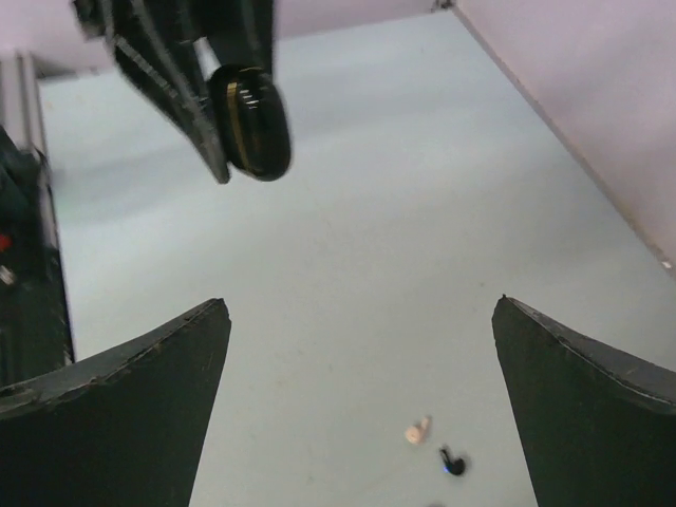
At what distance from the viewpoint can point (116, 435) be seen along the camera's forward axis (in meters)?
0.08

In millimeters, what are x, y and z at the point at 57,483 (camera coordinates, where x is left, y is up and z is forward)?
(42, -34, 69)

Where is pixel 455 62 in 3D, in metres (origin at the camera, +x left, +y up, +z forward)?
(-0.203, 0.327, 0.768)

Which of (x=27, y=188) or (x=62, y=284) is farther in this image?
(x=27, y=188)

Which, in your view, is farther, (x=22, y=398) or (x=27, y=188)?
(x=27, y=188)

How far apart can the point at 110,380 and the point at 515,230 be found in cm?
58.6

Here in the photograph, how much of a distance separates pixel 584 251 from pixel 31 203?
27.40 inches

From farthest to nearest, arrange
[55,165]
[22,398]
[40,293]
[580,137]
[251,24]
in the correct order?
1. [580,137]
2. [55,165]
3. [40,293]
4. [251,24]
5. [22,398]

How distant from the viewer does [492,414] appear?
18.62 inches

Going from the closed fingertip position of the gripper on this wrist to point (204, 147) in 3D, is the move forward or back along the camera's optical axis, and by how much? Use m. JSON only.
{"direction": "forward", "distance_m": 0.074}

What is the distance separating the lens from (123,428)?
8.6cm

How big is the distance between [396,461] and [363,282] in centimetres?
20.0

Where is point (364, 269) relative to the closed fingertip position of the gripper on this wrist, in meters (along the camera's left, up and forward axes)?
(-0.026, -0.002, 0.406)

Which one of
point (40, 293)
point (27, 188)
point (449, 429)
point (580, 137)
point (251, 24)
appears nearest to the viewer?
point (251, 24)

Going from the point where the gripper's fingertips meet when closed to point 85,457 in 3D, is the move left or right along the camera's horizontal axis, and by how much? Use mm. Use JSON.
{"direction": "left", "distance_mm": 48}

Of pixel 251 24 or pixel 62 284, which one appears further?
pixel 62 284

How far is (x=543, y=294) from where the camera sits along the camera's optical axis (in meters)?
0.55

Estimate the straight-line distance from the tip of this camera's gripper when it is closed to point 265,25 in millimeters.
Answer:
141

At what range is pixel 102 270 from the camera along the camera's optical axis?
1.769 ft

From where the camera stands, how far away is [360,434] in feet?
1.50

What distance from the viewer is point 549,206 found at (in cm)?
61.9

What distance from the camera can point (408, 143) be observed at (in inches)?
26.21

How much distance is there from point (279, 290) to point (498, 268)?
10.75 inches

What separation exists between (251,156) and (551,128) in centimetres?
63.5

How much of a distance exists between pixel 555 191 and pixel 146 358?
2.137 ft

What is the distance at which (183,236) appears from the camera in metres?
0.57

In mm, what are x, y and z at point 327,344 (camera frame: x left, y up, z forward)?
(10, -101, 505)
